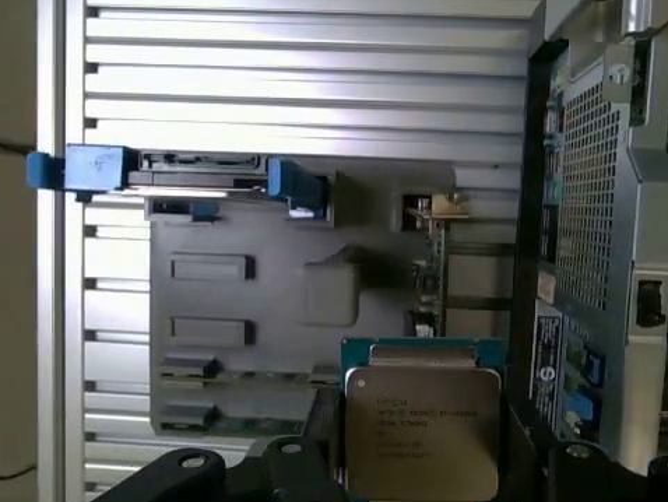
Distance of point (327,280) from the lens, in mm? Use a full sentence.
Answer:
Looking through the camera, point (327,280) is about 254 millimetres away.
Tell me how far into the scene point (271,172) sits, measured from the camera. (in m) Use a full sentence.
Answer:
Measured from the camera, point (271,172) is 0.234 metres away.
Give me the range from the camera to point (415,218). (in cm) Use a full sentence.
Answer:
Seen from the camera, point (415,218) lies at a depth of 34.2 centimetres.
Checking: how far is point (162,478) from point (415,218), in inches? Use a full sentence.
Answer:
A straight line from point (162,478) to point (415,218) would be 10.5 inches long.
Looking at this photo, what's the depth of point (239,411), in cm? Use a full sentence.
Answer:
From the lens, point (239,411) is about 40.8 centimetres away.
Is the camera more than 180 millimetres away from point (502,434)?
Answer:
no
